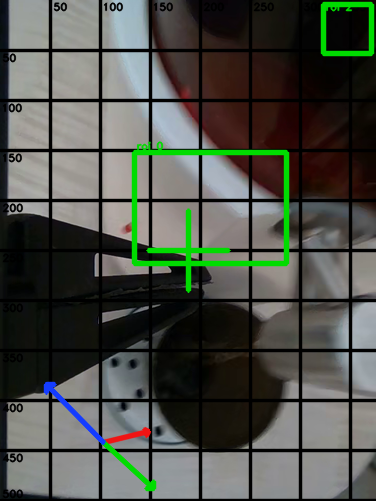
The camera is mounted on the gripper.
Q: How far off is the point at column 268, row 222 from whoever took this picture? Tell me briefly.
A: Estimated at 12.7 centimeters.
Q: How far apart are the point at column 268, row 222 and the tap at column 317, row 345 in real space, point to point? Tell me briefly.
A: Somewhere around 4.8 centimeters.
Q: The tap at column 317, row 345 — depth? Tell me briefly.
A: Depth: 9.7 centimeters.
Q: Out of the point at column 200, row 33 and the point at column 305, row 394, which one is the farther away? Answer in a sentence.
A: The point at column 305, row 394 is further.
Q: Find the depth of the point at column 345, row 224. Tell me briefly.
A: Maybe 11.3 centimeters.
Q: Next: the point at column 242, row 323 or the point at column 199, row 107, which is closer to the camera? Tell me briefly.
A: Closer: the point at column 199, row 107
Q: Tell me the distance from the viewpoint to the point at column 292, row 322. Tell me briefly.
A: Roughly 11.3 centimeters from the viewpoint.
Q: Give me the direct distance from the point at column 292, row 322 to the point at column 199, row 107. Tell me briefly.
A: Close to 7.9 centimeters.
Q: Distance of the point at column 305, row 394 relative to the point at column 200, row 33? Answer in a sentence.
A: My estimate is 35.0 centimeters.
